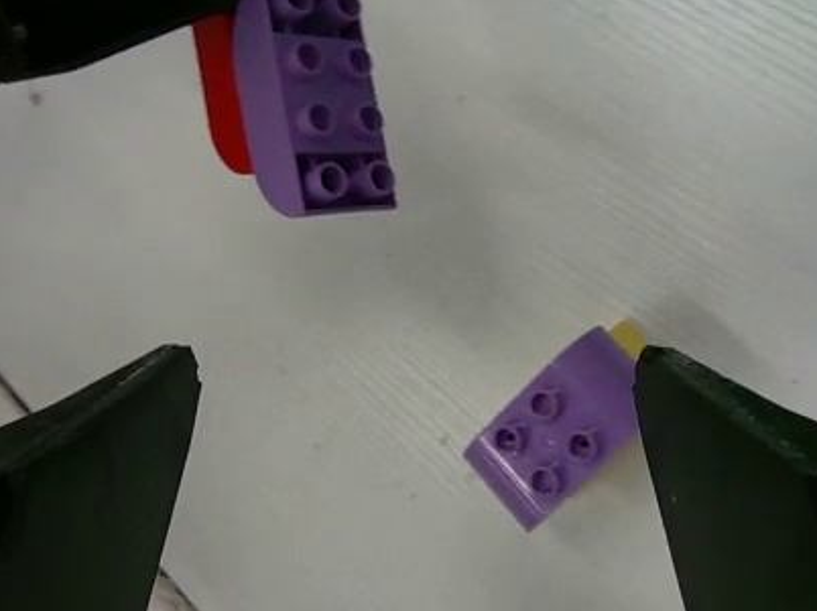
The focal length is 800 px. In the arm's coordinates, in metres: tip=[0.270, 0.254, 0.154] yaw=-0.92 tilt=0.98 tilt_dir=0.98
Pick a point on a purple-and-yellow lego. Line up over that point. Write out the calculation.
Purple-and-yellow lego: pixel (559, 447)
Where the gripper would land: (579, 333)
Gap right in the image ≈ -0.001 m
Gap up in the image ≈ -0.033 m
Image right, in the arm's axes = (cos(yaw), sin(yaw)) = (cos(-0.92), sin(-0.92)) = (0.606, -0.796)
Image up, in the arm's axes = (-sin(yaw), cos(yaw)) = (0.796, 0.606)
Move = gap right × image right + gap up × image up = -0.001 × (0.606, -0.796) + (-0.033) × (0.796, 0.606) = (-0.027, -0.019) m
New position = tip + move = (0.270, 0.254) + (-0.027, -0.019) = (0.243, 0.235) m
Length of the move = √((-0.027)² + (-0.019)²) = 0.033 m
Lined up already (within 0.02 m)? 0.033 ≥ 0.02, so no
